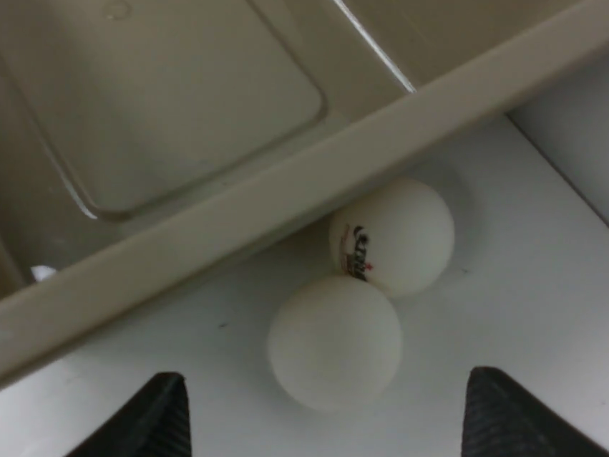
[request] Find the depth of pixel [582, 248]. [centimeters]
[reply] roughly 23 cm
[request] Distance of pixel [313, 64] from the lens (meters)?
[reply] roughly 0.26 m
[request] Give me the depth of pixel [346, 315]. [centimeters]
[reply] roughly 18 cm
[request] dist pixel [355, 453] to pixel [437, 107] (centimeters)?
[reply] roughly 11 cm
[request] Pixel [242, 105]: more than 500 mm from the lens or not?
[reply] no
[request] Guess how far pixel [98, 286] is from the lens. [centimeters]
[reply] roughly 12 cm
